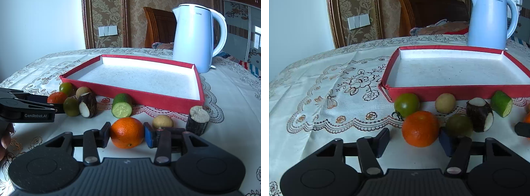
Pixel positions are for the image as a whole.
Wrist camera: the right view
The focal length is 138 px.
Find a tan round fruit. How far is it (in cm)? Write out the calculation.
Position in the image: (445, 103)
Edges: (434, 103), (456, 103)
Span in pixels = 456 - 434 = 22 px
Physical span: about 3.0 cm
Distance = focal length * physical span / span in pixels = 138 * 3.0 / 22 = 18.8 cm
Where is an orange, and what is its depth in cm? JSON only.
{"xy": [420, 129], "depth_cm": 13.6}
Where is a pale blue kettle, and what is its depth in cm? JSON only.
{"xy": [489, 18], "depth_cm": 33.2}
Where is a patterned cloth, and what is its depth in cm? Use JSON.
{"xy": [324, 95], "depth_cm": 24.6}
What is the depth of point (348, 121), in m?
0.187
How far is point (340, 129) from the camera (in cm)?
17.3
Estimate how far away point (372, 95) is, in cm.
23.5
